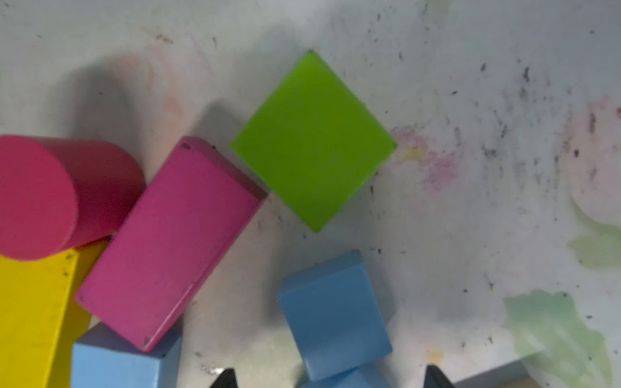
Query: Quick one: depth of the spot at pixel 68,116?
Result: Close to 10.7 cm.
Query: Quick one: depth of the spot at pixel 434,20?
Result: Close to 9.8 cm.
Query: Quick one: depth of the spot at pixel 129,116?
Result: Close to 10.6 cm.
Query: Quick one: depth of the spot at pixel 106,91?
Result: Close to 10.6 cm.
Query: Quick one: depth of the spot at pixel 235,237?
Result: Close to 9.8 cm.
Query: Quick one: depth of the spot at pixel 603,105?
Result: Close to 9.8 cm.
